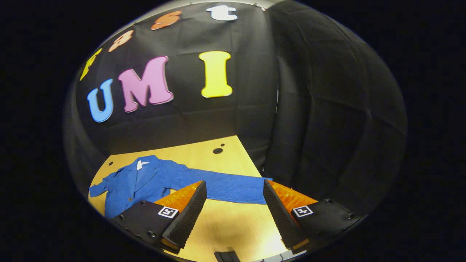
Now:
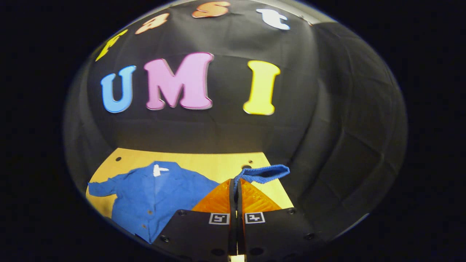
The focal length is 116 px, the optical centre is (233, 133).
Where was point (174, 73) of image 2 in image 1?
[140, 78]
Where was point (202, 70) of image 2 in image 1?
[161, 70]
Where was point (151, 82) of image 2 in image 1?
[125, 89]
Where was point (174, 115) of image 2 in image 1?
[147, 113]
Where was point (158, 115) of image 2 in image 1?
[135, 116]
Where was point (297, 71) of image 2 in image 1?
[250, 52]
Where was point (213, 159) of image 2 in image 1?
[187, 148]
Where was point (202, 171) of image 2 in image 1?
[176, 159]
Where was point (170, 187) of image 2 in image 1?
[148, 176]
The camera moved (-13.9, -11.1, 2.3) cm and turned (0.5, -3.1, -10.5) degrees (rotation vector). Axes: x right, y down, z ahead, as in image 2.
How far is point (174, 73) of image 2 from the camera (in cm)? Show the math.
Match in image 1: (140, 78)
Lens distortion: too large to triangulate
Depth ≈ 41.6 cm
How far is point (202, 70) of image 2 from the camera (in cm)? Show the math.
Match in image 1: (161, 70)
Lens distortion: too large to triangulate
Depth ≈ 43.1 cm
